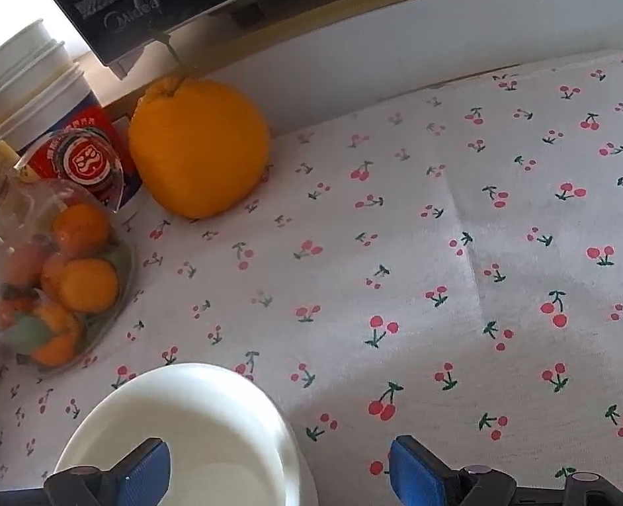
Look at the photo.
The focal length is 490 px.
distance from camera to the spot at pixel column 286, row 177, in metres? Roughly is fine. Approx. 0.34 metres.
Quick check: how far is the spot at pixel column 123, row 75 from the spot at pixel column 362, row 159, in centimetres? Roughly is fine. Approx. 19 centimetres.
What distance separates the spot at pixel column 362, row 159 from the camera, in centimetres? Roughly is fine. Approx. 32 centimetres.
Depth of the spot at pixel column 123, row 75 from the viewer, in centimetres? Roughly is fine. Approx. 34 centimetres.
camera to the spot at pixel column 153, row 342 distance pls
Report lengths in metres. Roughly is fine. Approx. 0.28 metres.
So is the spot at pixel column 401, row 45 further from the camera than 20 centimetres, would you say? Yes.
